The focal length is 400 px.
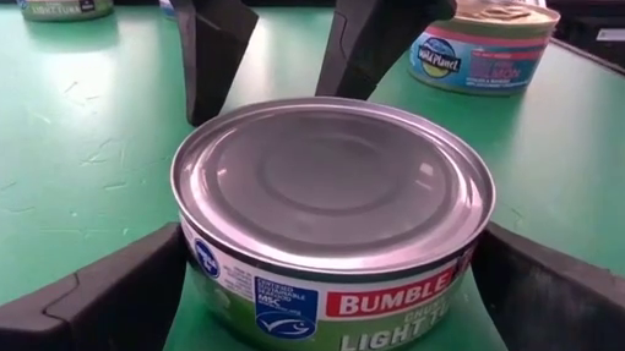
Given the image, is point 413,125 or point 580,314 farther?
point 413,125

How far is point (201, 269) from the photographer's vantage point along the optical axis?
0.094m

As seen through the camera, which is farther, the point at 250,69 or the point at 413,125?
the point at 250,69

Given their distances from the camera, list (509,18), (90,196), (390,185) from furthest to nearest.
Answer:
(509,18) > (90,196) > (390,185)

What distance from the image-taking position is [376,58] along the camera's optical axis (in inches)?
6.18

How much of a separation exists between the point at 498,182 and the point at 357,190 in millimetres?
106

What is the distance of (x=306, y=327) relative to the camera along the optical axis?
0.286ft

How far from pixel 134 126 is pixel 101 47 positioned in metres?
0.161

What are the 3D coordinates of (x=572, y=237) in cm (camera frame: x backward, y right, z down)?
(-15.1, 9.7, 2.3)

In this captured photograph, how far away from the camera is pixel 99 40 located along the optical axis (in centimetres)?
33.1

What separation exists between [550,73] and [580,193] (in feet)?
0.578

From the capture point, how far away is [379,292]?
8.1 cm

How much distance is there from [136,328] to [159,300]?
10 millimetres

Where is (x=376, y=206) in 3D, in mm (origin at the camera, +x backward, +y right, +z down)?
(-94, 15, 7)

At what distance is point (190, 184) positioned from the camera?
0.098m

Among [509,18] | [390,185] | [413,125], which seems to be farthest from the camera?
[509,18]

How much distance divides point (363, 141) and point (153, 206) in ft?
0.282

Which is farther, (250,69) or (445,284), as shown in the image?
(250,69)

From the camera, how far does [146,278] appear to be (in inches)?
3.12

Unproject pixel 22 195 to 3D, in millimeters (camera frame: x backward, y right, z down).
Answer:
(-152, -115, 8)

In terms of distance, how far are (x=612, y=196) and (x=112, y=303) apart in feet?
0.647

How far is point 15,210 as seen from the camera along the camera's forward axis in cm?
14.4

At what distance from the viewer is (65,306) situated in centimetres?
6.0
